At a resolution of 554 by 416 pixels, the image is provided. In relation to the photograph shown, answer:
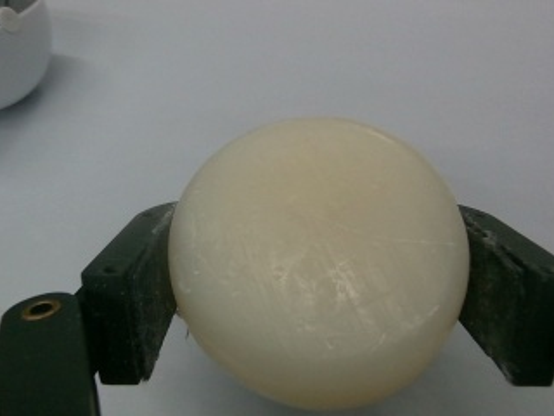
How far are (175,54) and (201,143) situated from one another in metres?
0.072

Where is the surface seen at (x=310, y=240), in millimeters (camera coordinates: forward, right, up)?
(73, 7, -6)

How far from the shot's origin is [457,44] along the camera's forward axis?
185 millimetres

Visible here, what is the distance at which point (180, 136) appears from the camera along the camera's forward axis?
0.175 meters

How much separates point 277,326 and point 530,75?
0.174m

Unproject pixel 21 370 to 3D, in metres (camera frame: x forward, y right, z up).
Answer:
(0.051, -0.035, -0.022)

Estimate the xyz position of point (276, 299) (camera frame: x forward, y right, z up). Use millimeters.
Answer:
(69, 0, -17)

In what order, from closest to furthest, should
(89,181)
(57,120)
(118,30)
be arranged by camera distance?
1. (89,181)
2. (57,120)
3. (118,30)

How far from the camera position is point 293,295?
0.225 feet

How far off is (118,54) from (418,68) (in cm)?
16.5

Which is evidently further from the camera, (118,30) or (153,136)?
(118,30)

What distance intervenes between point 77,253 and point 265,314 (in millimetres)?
111

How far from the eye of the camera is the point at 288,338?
0.216ft

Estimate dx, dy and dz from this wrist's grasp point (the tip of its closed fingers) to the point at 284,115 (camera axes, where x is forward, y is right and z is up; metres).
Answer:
(0.061, -0.006, 0.049)

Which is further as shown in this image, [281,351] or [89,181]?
[89,181]

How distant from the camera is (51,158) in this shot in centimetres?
17.8

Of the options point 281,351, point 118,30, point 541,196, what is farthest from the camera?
point 118,30

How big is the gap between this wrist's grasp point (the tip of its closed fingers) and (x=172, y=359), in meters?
0.059

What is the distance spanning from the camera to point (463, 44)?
0.606 ft

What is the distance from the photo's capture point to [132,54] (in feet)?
0.707

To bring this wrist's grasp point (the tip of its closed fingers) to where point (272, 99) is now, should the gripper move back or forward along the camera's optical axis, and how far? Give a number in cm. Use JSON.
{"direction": "forward", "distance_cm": 6.8}

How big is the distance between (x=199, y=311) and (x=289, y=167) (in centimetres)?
3.5

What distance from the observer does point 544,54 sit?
175 millimetres

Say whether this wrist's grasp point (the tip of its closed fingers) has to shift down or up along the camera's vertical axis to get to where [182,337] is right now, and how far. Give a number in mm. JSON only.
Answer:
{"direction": "down", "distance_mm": 31}

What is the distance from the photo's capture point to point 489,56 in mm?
178
